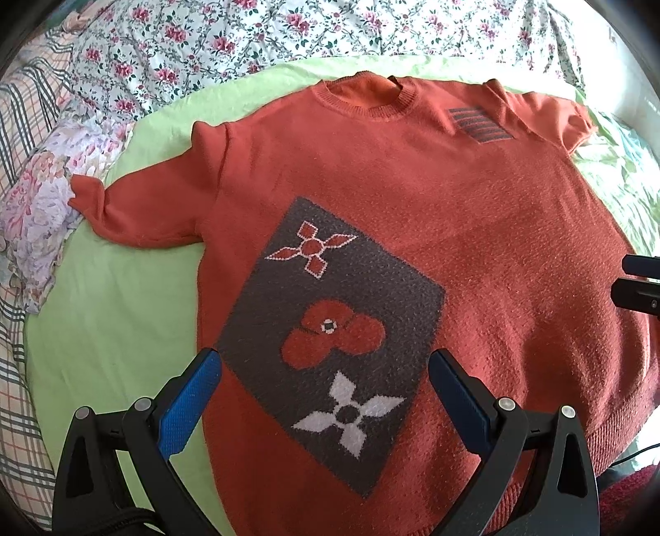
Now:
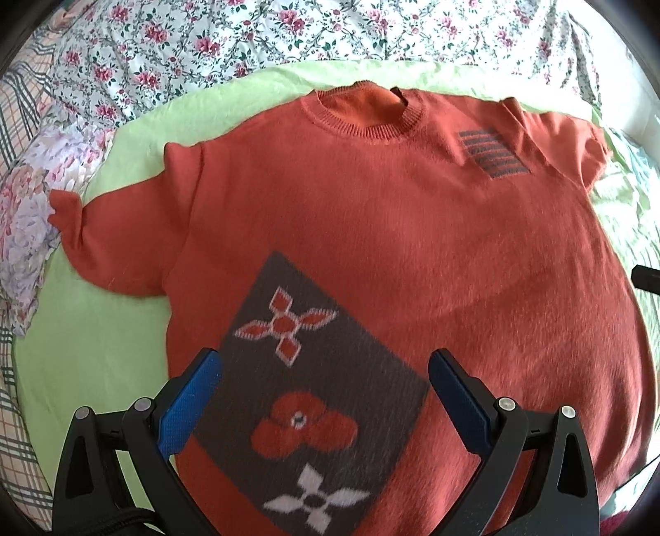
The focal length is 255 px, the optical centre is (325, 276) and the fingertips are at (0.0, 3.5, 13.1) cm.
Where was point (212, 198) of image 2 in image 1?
[239, 164]
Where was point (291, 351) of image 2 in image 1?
[318, 267]
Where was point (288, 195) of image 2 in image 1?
[307, 159]
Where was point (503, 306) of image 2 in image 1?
[499, 231]
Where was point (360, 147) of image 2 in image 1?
[365, 124]
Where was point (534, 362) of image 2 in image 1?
[536, 275]
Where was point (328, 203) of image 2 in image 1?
[342, 163]
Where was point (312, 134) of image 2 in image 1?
[323, 115]
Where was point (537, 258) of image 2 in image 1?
[525, 198]
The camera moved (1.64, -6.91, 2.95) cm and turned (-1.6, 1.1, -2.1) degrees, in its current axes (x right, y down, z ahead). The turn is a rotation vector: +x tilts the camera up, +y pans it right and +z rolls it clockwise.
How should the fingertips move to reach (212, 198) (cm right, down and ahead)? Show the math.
Match in image 1: (239, 164)
Lens distortion: too large to triangulate
Depth ≈ 25.3 cm
Right of the camera ≈ -12.6 cm
Down from the camera ≈ -8.7 cm
Offset = (right, down, depth) − fingertips = (-12.6, -8.7, 25.3) − (0.0, 3.5, 13.1) = (-12.6, -12.2, 12.2) cm
If I closed now, would that point be between the fingertips? no
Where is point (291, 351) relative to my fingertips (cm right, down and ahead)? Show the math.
Match in image 1: (318, 267)
Lens distortion: small
Without the rotation = (318, 267) rotated by (1.6, -1.1, 2.1) degrees = (314, 260)
Parallax in y = 260 − 351 = -91 px
Pixels from centre = 260 − 276 = -16 px
Depth = (focal length × move down − pixels from centre × move ahead) / parallax = (255 × (-6.91) − (-16) × 2.95) / (-91) = (-1762.05 − (-47.2)) / (-91) = -1714.85 / (-91) = 18.8 cm
Right of the camera ≈ -2.7 cm
Down from the camera ≈ 5.8 cm
Offset = (right, down, depth) − fingertips = (-2.7, 5.8, 18.8) − (0.0, 3.5, 13.1) = (-2.7, 2.3, 5.7) cm
If I closed now, would that point be between the fingertips? no
